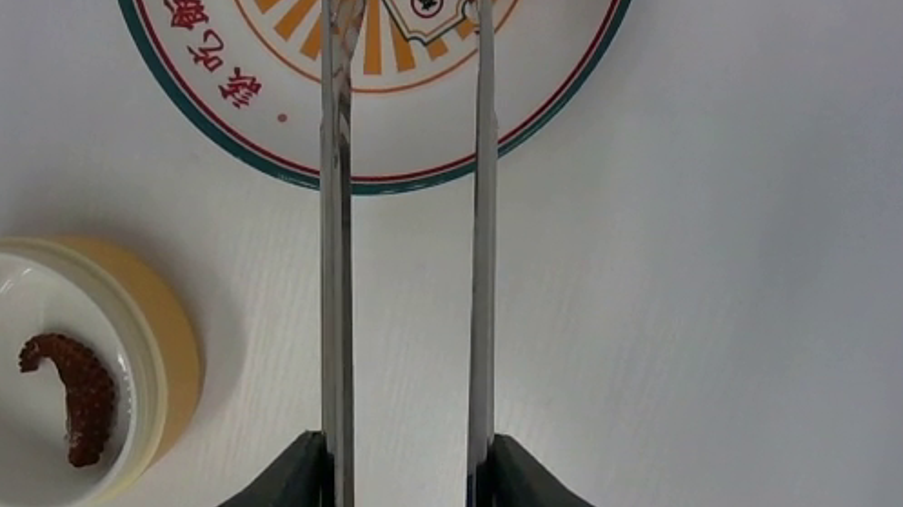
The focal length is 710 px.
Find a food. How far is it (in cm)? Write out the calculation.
Pixel: (89, 391)
Opposite edges: (44, 333), (104, 445)
Span in pixels = sqrt((104 - 44)^2 + (445 - 333)^2) = 127 px
Real span ≈ 5.6 cm
Depth = focal length * real span / span in pixels = 710 * 5.6 / 127 = 31.3 cm
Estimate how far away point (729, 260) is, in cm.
27.9
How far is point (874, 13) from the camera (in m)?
0.252
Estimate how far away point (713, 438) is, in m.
0.297
